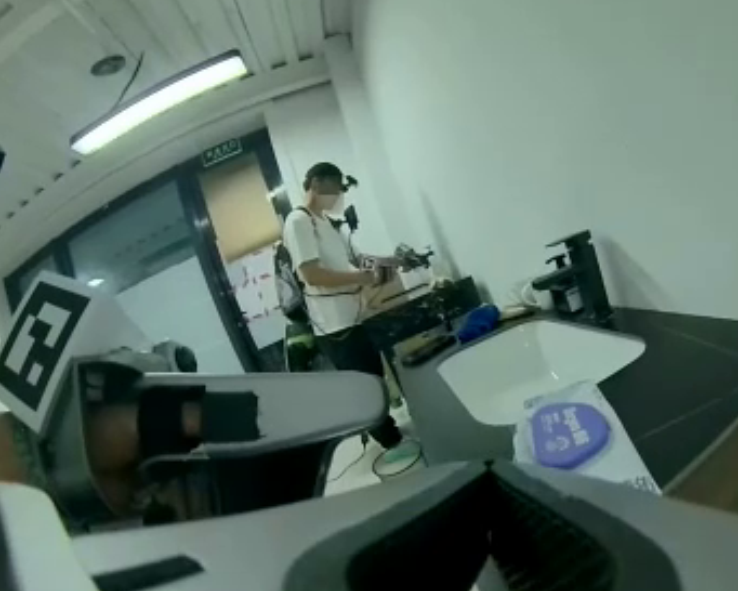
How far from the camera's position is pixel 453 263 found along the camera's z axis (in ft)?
5.394

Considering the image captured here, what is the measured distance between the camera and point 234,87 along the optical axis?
2486 millimetres

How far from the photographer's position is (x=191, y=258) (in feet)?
9.645

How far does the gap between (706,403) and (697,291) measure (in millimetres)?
246

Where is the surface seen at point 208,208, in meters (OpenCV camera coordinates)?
(-1.410, -0.730, 2.895)

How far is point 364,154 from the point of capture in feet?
7.766

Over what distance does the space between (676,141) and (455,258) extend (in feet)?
4.266

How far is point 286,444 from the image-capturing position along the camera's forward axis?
12.9 centimetres

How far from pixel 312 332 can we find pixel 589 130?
1.630m

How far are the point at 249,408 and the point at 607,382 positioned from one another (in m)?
0.411

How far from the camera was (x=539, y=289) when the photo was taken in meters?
0.561

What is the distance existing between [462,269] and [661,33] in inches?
52.32

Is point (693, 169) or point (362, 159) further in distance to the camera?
point (362, 159)

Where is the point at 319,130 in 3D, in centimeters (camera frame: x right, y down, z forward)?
(-44.8, -128.8, 257.4)

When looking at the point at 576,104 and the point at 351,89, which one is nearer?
the point at 576,104

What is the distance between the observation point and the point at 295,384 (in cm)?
14.3

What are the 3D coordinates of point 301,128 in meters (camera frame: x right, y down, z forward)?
(-0.586, -1.301, 2.576)

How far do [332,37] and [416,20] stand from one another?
168.9cm

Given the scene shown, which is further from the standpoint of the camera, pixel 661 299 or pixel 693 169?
pixel 661 299

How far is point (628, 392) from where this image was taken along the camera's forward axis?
294 millimetres

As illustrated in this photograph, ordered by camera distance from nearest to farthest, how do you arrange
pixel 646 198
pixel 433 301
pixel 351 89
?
pixel 646 198, pixel 433 301, pixel 351 89

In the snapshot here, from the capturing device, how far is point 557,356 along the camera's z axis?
65.5cm

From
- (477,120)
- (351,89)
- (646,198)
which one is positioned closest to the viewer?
(646,198)
